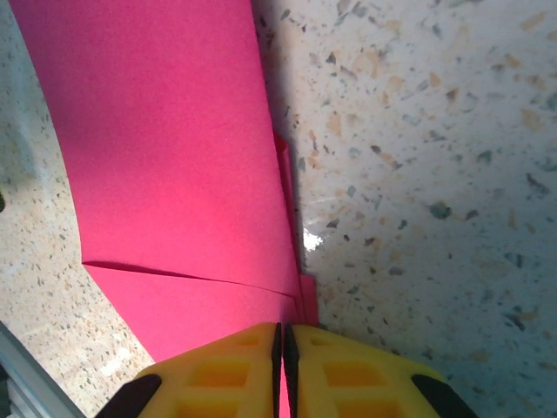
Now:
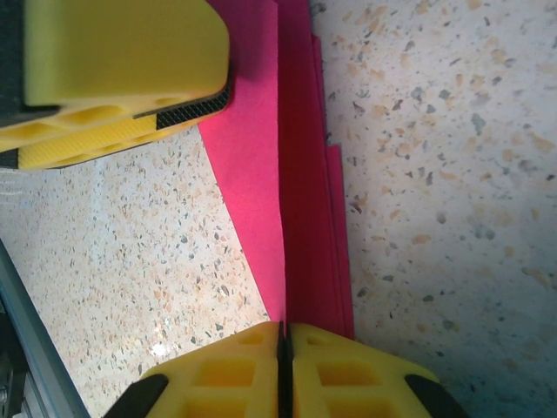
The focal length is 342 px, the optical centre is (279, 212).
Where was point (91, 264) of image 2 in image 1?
[71, 290]
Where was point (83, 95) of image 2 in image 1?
out of view
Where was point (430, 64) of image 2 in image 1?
out of view
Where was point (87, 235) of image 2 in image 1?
[56, 255]
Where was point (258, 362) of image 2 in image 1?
on the gripper
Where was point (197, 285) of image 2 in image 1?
hidden
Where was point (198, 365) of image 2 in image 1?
on the gripper
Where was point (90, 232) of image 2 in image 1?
[59, 251]
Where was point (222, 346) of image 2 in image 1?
on the gripper
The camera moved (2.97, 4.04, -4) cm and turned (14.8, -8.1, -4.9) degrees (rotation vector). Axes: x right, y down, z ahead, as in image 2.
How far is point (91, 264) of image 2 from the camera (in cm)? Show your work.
Same point in image 1: (71, 290)
Lens distortion: small
With the camera's turn undone = (71, 290) rotated by (-14.8, 8.1, 4.9) degrees = (108, 364)
Parallax in y = 364 − 264 = 100 px
Pixels from centre = 364 − 212 = 152 px
Depth = (focal length × move down − pixels from centre × move ahead) ÷ parallax = (342 × 4.04 − 152 × (-4)) ÷ 100 = (1381.68 − (-608)) ÷ 100 = 1989.68 ÷ 100 = 19.9 cm
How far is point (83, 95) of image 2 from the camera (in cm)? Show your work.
Same point in image 1: out of view, so can't triangulate
Depth by eye ≈ 5.3 cm
